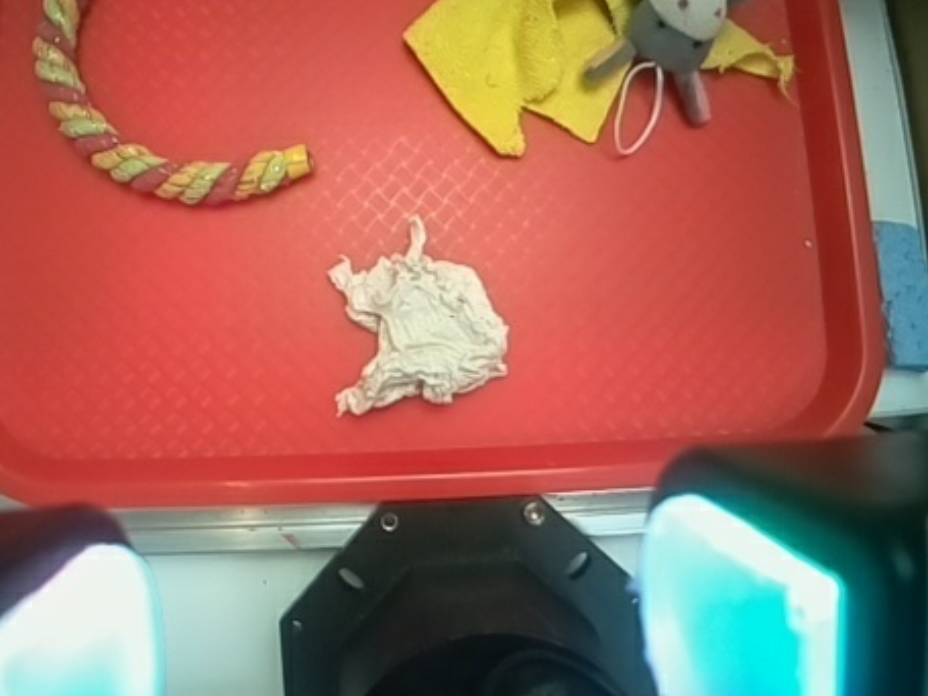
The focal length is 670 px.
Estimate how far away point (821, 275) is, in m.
0.302
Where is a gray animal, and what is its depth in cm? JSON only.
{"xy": [678, 15], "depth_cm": 27.1}
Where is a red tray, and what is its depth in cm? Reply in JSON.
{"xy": [13, 403], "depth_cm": 29.1}
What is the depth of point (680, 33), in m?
0.277
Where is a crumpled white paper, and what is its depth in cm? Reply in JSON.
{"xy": [420, 332], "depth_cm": 27.6}
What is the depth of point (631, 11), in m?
0.291
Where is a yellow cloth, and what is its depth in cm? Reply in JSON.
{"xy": [532, 35], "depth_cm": 29.1}
